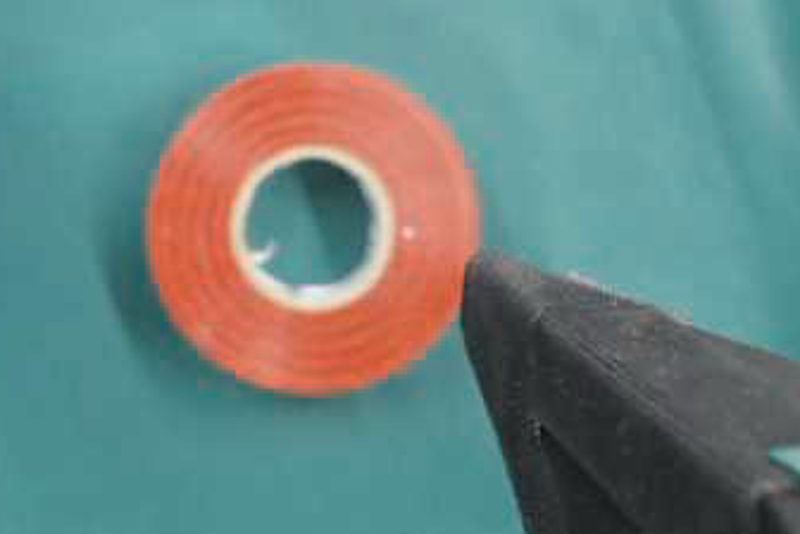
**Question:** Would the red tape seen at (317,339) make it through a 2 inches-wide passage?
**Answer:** no

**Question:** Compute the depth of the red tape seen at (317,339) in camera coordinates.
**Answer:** ~0.347 meters

